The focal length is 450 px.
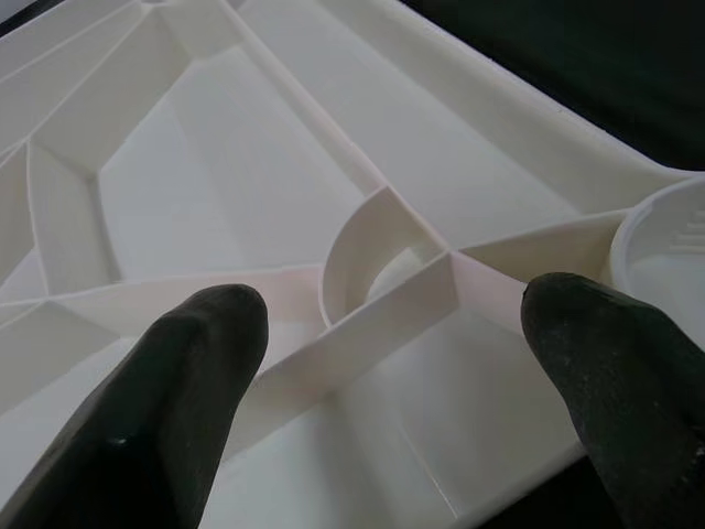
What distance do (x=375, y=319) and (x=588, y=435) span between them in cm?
6.0

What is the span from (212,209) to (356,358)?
0.327 feet

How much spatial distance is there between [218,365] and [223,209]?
12.5 cm

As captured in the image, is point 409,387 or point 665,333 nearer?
point 665,333

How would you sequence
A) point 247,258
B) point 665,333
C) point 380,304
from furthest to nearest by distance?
point 247,258, point 380,304, point 665,333

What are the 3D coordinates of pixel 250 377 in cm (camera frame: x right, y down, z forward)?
(-2.3, 2.4, 9.5)

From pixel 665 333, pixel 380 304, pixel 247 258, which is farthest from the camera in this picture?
pixel 247 258

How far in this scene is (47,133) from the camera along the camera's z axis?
0.685 ft

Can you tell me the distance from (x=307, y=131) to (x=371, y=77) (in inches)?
1.70

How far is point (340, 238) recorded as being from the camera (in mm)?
134

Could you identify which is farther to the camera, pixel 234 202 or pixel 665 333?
pixel 234 202

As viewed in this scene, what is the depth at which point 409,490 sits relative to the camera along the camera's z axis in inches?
4.73

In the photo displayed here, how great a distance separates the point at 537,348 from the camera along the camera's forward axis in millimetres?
96

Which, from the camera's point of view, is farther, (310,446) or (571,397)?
(310,446)

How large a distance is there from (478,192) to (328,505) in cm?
11.3

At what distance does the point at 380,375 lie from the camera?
139mm

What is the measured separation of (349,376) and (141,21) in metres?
0.219

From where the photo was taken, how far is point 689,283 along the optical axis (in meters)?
0.119

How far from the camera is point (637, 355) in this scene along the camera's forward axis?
0.066 meters

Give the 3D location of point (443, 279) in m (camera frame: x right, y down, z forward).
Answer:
(0.024, 0.004, 0.123)

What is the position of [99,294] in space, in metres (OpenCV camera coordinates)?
(-0.081, 0.010, 0.141)

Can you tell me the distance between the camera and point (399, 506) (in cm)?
11.9

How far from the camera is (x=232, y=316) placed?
85 millimetres
